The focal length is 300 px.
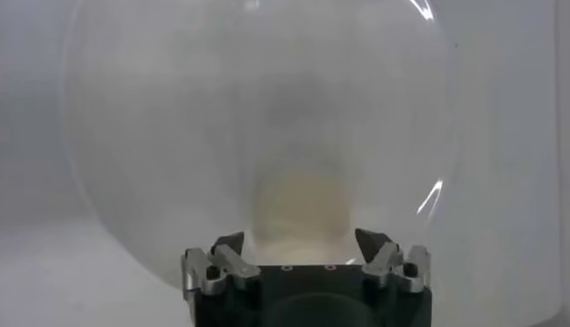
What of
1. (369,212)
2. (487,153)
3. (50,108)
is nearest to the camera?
(50,108)

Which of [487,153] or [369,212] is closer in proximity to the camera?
[369,212]

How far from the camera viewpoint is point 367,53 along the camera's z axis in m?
0.262

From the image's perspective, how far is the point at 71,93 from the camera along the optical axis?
20.3 centimetres

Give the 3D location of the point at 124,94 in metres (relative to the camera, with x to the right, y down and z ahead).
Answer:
(-0.112, -0.048, 0.210)

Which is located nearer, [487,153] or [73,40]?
[73,40]

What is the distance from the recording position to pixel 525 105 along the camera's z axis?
327 millimetres

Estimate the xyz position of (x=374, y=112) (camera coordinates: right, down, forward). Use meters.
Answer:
(0.079, -0.046, 0.266)

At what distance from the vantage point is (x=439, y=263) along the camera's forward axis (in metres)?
0.301

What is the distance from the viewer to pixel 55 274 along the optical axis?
0.204 meters

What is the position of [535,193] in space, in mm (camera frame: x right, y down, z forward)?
(288, 34, 338)

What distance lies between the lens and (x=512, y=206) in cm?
32.9

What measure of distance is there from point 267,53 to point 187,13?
6.4cm

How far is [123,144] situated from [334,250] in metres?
0.189

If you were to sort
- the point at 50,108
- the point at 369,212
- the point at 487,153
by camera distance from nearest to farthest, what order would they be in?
1. the point at 50,108
2. the point at 369,212
3. the point at 487,153

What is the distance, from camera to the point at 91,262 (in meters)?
0.209

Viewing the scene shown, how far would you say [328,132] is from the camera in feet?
0.838

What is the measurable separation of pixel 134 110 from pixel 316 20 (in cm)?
15.9

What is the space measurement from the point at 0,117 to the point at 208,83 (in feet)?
0.439

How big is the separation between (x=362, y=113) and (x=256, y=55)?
0.103 m

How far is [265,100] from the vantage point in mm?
239

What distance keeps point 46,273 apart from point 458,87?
37.9 centimetres

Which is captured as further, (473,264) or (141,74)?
(473,264)
